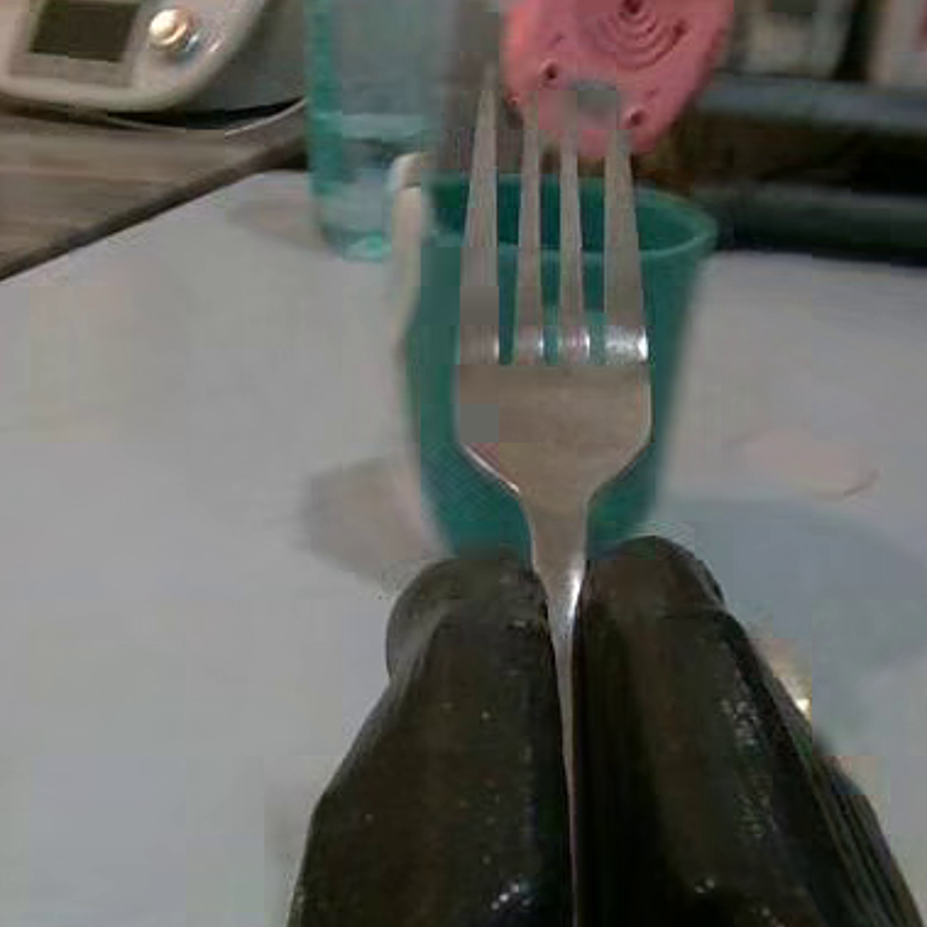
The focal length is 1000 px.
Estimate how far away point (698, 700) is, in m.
0.067
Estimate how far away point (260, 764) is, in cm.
20.3
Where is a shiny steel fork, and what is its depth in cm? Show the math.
Pixel: (556, 424)
Edges: (461, 434), (649, 434)
Size in pixels = 649 - 461 = 188 px
Physical size ~ 2.3 cm
Depth = focal length * physical size / size in pixels = 1000 * 2.3 / 188 = 12.2 cm
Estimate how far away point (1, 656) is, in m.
0.227
